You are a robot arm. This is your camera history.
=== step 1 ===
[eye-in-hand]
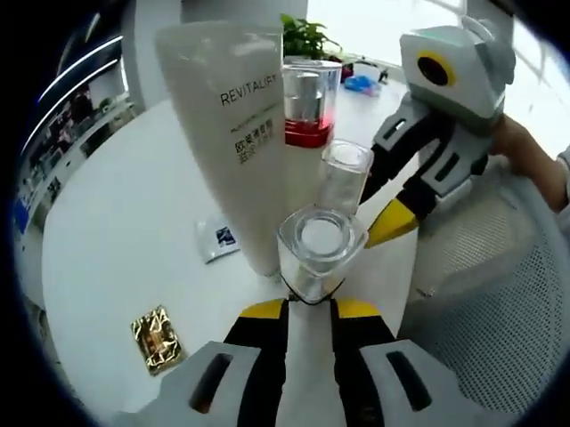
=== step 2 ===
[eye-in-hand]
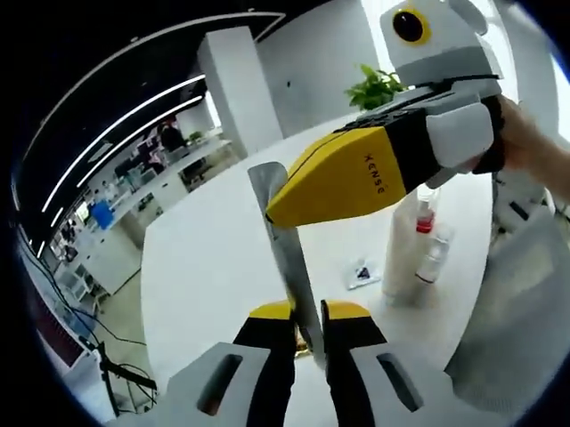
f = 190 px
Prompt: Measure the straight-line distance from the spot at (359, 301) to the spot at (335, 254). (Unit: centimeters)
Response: Approximately 10.7 centimeters

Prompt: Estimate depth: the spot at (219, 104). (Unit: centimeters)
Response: Approximately 214.6 centimeters

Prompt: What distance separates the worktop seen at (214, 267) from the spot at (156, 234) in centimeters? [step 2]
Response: Approximately 50.8 centimeters

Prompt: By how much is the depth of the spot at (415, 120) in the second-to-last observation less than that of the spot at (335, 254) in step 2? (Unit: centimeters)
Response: 23.6 centimeters

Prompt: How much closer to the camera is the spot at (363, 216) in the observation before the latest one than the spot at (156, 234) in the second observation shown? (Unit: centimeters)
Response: 42.8 centimeters

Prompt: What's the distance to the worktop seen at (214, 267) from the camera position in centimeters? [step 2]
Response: Approximately 41.0 centimeters

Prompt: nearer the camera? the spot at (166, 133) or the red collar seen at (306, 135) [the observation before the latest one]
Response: The red collar seen at (306, 135)

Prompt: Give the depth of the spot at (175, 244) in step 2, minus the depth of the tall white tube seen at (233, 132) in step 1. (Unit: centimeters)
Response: 48.8 centimeters

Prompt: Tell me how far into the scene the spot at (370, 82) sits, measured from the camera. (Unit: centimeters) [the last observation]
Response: Approximately 75.2 centimeters

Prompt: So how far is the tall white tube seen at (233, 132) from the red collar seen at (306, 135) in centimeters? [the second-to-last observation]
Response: Approximately 5.3 centimeters

